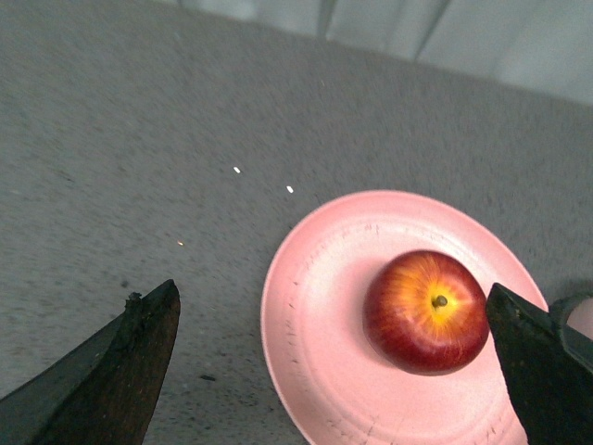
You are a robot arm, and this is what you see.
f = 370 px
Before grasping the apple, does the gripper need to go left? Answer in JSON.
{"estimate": false}

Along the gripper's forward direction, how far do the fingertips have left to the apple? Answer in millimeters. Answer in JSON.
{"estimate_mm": 83}

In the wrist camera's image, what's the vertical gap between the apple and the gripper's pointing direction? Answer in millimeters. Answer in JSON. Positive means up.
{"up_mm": -91}

